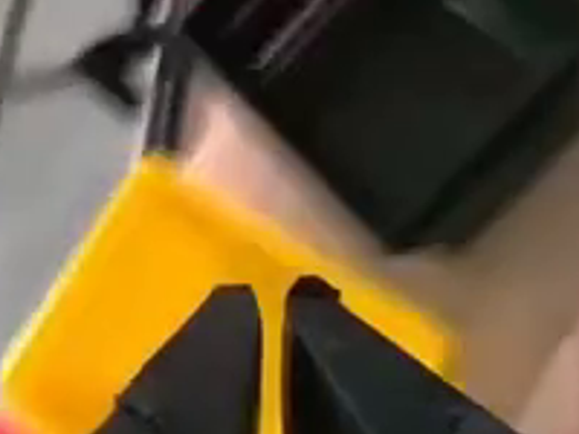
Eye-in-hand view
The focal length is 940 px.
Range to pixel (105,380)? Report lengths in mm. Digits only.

368

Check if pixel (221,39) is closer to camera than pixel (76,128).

yes

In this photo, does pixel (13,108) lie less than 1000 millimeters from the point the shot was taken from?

no

